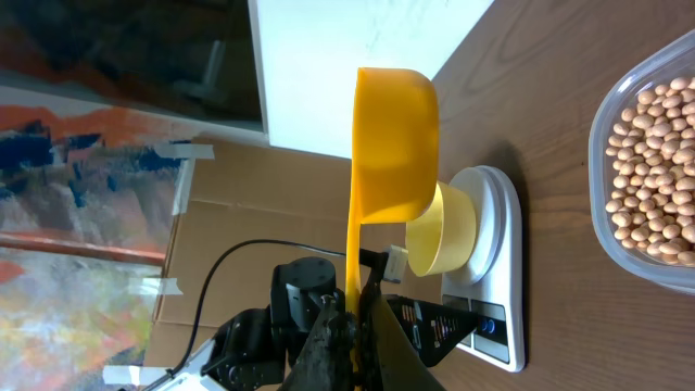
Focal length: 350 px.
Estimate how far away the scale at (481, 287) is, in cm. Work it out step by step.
Real size ≈ 21.2 cm
Edges: (479, 166), (484, 359)
Size in the image = √((484 − 479)² + (359 − 166)²) = 193 px
Depth = focal length × real size / size in the image = 350 × 21.2 / 193 = 38.4 cm
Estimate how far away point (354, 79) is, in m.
0.763
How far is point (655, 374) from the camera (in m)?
0.223
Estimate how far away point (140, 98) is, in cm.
118.0
